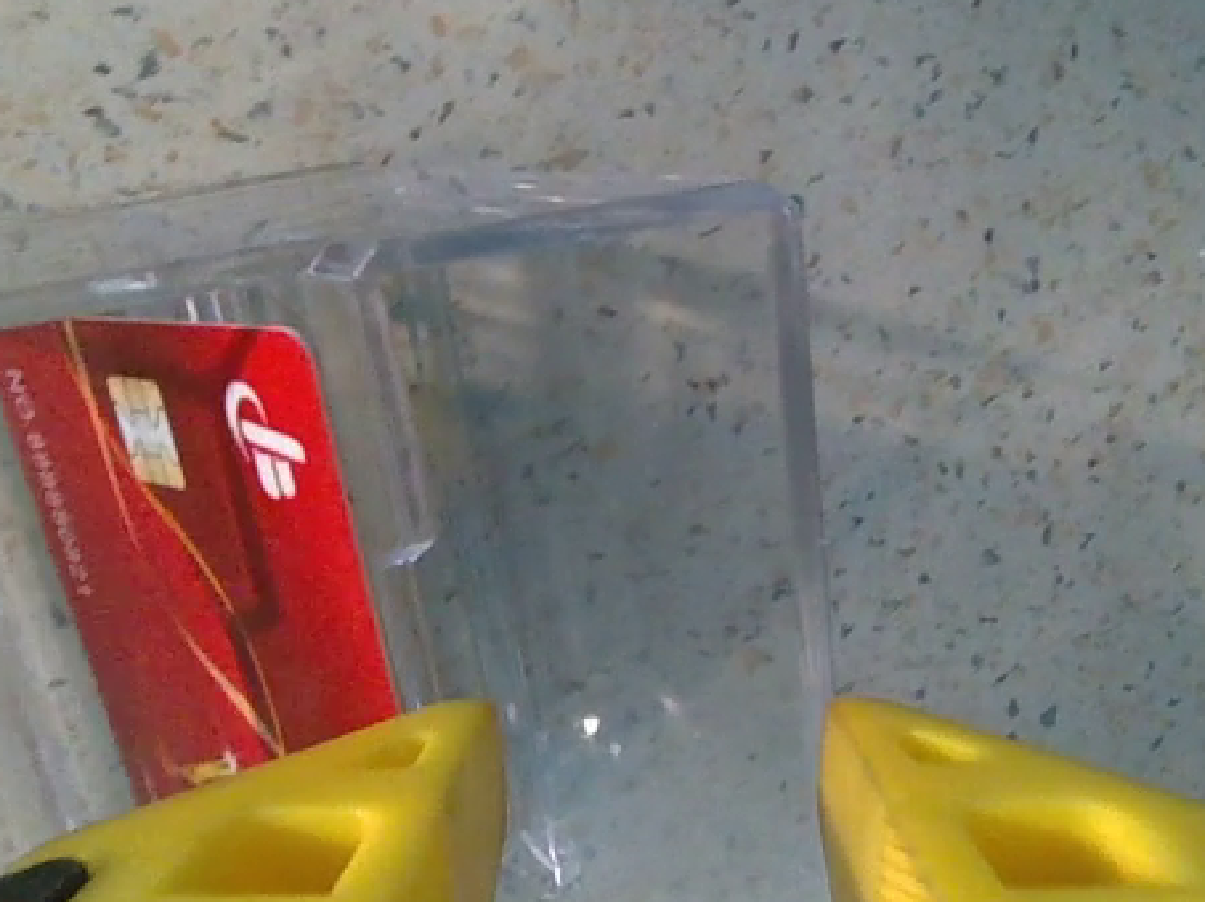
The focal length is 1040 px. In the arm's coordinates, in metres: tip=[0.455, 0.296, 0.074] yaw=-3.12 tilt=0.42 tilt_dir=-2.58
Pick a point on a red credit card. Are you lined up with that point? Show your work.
Red credit card: at (195, 603)
Going straight down, the gripper lands at: (508, 518)
Gap right in the image: about -0.039 m
Gap up in the image: about 0.010 m (measured parallel to the ground, though from here the point appears below the landing spot)
Image right, in the arm's axes = (cos(yaw), sin(yaw)) = (cos(-3.12), sin(-3.12)) = (-1.000, -0.022)
Image up, in the arm's axes = (-sin(yaw), cos(yaw)) = (0.022, -1.000)
Move = gap right * image right + gap up * image up = -0.039 * (-1.000, -0.022) + 0.010 * (0.022, -1.000) = (0.039, -0.009) m
New position = tip + move = (0.455, 0.296) + (0.039, -0.009) = (0.494, 0.287) m
Length of the move = sqrt(0.039^2 + (-0.009)^2) = 0.040 m
Lined up (within 0.02 m)? 0.040 >= 0.02, so no
